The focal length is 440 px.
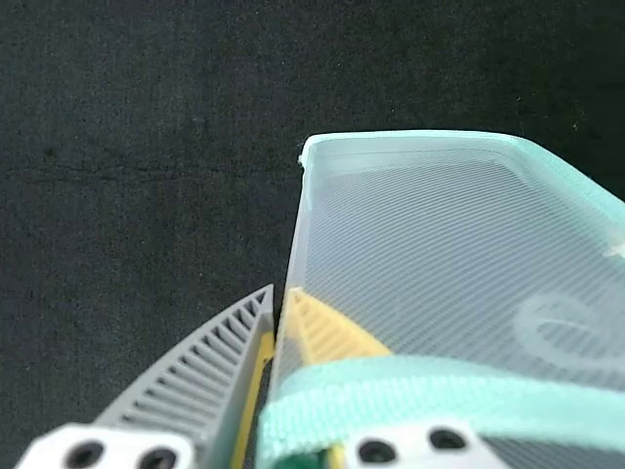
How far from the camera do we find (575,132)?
0.234 metres

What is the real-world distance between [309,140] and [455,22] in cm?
9.8

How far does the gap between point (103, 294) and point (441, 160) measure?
199mm

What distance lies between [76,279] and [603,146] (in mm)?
294

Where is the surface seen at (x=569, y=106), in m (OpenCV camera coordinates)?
(0.140, -0.064, 0.234)

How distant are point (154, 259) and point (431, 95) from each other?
0.174 m

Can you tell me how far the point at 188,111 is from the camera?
242 mm

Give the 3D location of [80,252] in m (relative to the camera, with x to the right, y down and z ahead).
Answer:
(-0.124, 0.013, 0.250)

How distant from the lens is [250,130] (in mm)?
240

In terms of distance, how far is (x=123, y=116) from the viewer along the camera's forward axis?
0.802 ft

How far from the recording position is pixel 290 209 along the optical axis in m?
0.242

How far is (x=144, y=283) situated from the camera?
24.8 cm

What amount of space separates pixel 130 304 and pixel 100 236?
0.041 meters

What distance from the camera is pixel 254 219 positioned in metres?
0.243

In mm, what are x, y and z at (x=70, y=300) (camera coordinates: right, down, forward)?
(-130, 40, 252)

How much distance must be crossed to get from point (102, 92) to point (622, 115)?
0.279 m

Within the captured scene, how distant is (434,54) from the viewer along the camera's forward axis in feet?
0.771

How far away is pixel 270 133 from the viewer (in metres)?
0.240
